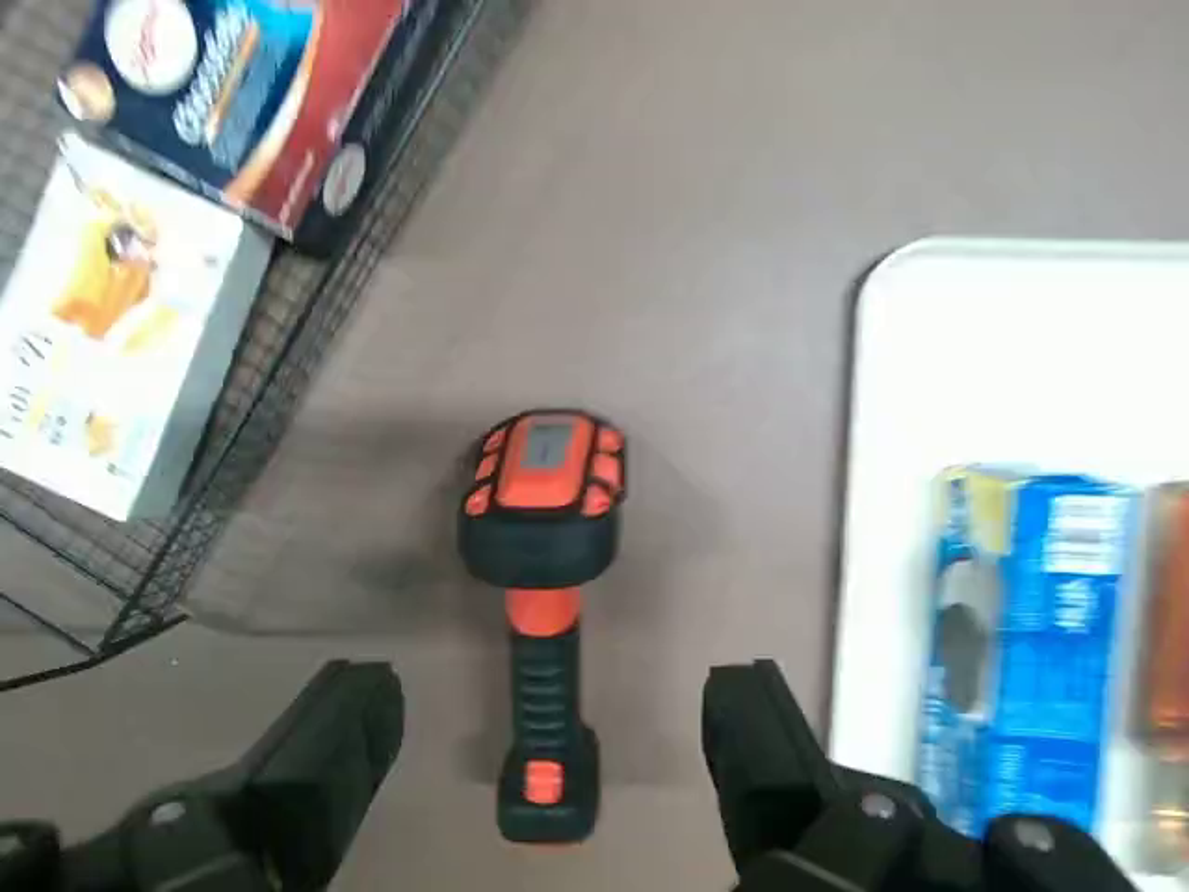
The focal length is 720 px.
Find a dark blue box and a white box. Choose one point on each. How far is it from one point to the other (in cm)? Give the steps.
Dark blue box: pixel (251, 95), depth ≈ 29.9 cm
White box: pixel (123, 326), depth ≈ 32.0 cm
Offset across the image ≈ 11.5 cm
Depth offset = 32.0 − 29.9 = 2.1 cm
Total distance = √(offset across the image² + depth offset²) = √(11.5² + 2.1²) = 11.7 cm
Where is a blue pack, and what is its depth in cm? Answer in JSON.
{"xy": [1043, 653], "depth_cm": 30.7}
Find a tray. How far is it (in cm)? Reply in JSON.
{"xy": [1011, 344], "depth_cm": 34.6}
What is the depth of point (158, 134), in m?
0.303
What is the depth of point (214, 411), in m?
0.370
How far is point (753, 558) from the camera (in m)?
0.364
